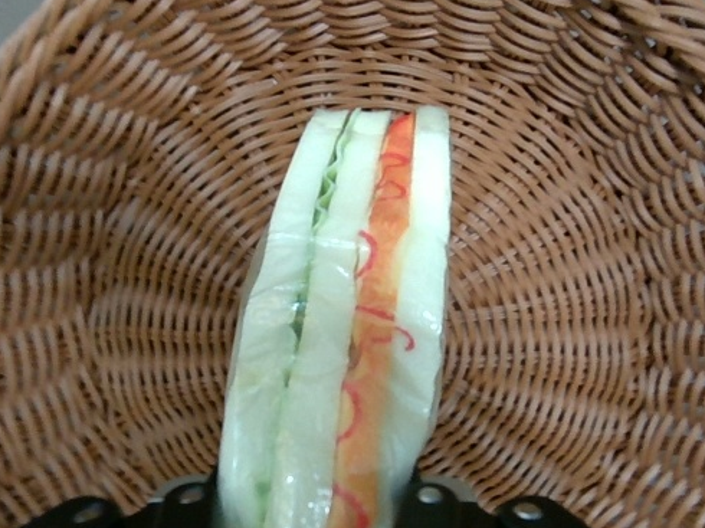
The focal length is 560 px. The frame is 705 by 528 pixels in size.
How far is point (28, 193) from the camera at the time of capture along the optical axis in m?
0.189

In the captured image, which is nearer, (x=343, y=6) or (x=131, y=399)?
(x=343, y=6)

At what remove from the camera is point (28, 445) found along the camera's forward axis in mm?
202

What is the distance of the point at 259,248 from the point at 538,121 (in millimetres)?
118

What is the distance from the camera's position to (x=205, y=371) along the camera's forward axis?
22.1 cm

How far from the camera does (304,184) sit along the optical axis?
0.149 meters

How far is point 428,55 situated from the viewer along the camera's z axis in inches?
7.98

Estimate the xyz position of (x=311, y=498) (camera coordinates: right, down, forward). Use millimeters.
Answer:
(-9, 51, 120)

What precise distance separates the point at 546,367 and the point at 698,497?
0.065 metres

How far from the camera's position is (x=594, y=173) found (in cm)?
20.5

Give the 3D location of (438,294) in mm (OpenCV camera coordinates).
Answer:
(21, 7, 137)

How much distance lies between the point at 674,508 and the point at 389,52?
0.630ft

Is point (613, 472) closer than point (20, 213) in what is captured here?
No

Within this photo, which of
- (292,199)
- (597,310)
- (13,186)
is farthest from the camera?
(597,310)

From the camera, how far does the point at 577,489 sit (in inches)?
8.54

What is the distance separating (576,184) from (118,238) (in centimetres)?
17.4

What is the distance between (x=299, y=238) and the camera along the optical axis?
14.1 cm

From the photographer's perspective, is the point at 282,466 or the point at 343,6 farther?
the point at 343,6

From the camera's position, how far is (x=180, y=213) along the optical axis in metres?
0.214

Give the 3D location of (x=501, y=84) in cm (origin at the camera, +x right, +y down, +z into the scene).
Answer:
(5.4, -6.5, 20.2)

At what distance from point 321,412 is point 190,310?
111 mm

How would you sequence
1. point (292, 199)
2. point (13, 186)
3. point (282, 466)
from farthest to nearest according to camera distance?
point (13, 186) → point (292, 199) → point (282, 466)

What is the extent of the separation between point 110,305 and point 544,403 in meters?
0.174
